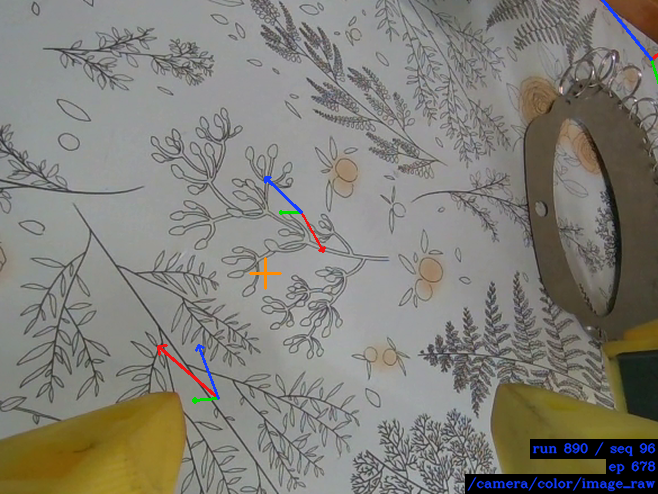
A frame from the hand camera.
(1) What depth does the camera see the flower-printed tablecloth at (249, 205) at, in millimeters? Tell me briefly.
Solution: 167 millimetres, roughly.
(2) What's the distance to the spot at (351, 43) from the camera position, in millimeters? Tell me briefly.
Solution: That's 201 millimetres.
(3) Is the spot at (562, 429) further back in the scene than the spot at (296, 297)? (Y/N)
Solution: N
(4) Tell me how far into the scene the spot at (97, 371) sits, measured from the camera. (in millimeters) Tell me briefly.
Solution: It's 136 millimetres away.
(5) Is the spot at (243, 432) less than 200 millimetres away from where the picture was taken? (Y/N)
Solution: Y
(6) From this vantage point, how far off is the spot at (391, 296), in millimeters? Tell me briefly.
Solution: About 185 millimetres from the camera.
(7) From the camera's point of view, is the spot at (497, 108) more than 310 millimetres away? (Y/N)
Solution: N
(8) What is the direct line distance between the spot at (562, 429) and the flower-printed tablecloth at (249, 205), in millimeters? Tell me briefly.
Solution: About 127 millimetres, straight-line.
